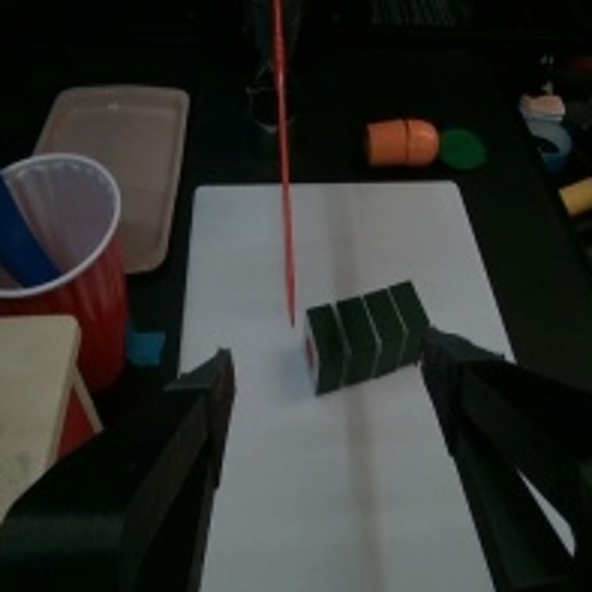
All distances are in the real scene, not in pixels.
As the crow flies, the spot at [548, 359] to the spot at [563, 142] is 555 mm.
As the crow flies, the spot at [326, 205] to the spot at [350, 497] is 243 mm.
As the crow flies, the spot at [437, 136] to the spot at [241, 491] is 371 mm.
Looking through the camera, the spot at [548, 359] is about 404 mm away.
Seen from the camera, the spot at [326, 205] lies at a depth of 499 mm.
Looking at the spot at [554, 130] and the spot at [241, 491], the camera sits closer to the spot at [241, 491].
